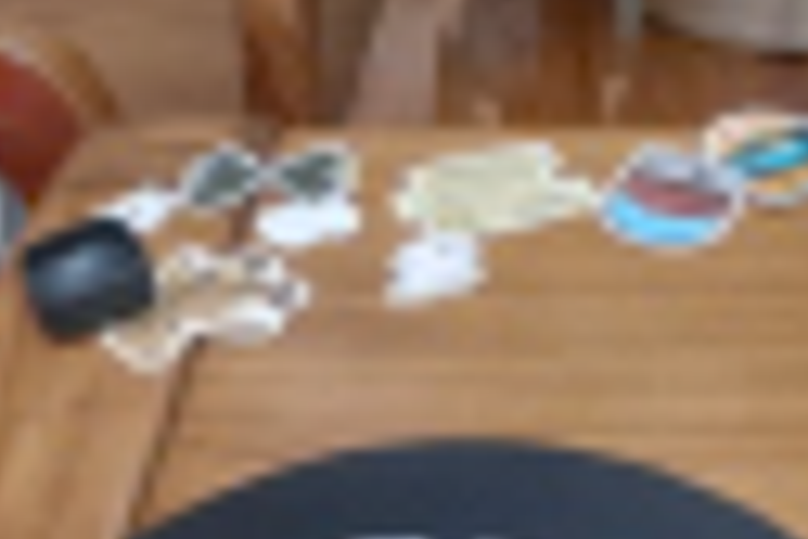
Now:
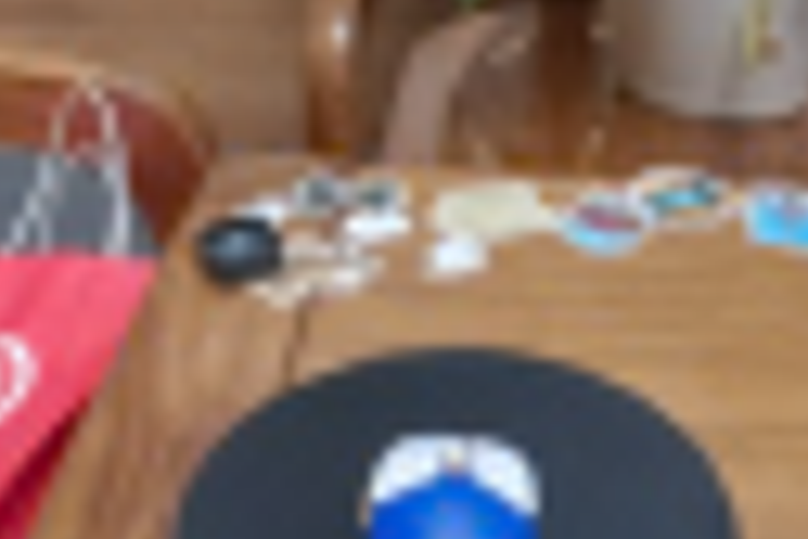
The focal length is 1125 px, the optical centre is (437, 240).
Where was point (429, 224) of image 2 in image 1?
[392, 216]
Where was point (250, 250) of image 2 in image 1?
[101, 274]
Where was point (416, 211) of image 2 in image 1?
[372, 197]
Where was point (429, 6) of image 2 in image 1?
out of view
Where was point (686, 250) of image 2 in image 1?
[799, 236]
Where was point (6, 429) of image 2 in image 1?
out of view
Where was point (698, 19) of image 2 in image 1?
out of view
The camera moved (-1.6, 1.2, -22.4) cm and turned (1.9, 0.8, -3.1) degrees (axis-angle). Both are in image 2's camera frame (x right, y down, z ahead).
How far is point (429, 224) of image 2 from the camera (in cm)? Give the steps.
In image 1: (392, 216)
Lens distortion: small
Without the rotation = (392, 216) rotated by (-1.9, -0.8, 3.1) degrees = (377, 250)
Disparity in x = 377 - 429 = -52 px
Pixels from centre = 377 - 437 = -60 px
Depth = (focal length * move right - pixels from centre * move ahead) / disparity = (1125 * (-1.6) - (-60) * (-22.4)) / (-52) = (-1800 - 1344) / (-52) = -3144 / (-52) = 60.5 cm
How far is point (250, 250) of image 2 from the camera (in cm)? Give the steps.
In image 1: (101, 274)
Lens distortion: too large to triangulate
Depth: about 55.1 cm
